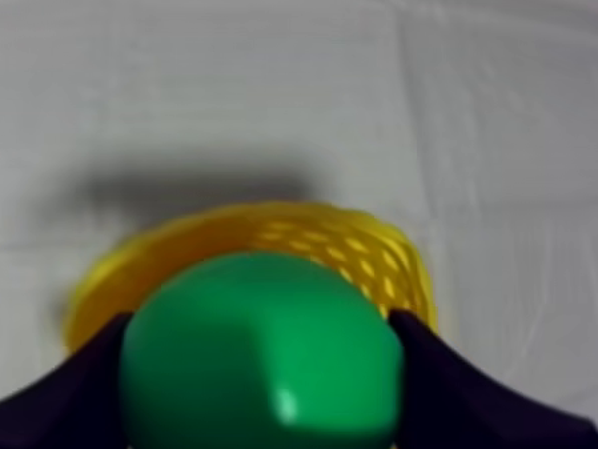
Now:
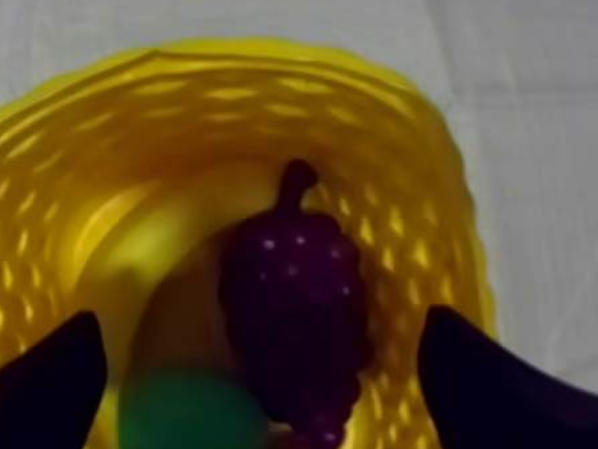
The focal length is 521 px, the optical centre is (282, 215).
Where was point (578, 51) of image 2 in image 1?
[533, 175]
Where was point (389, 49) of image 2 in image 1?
[384, 175]
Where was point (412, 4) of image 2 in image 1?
[405, 138]
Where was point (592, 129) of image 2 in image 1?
[536, 240]
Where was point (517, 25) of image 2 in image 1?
[485, 156]
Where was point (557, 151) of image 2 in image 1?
[506, 257]
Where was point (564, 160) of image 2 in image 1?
[510, 264]
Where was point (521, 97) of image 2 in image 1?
[481, 215]
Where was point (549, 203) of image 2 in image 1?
[495, 297]
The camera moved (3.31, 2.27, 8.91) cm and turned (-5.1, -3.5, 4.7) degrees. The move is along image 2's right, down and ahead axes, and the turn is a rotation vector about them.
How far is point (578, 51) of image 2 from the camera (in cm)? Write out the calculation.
In image 1: (533, 175)
Lens distortion: too large to triangulate
Estimated depth: about 29.0 cm
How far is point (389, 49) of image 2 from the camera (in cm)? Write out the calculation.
In image 1: (384, 175)
Lens distortion: too large to triangulate
Estimated depth: about 27.0 cm
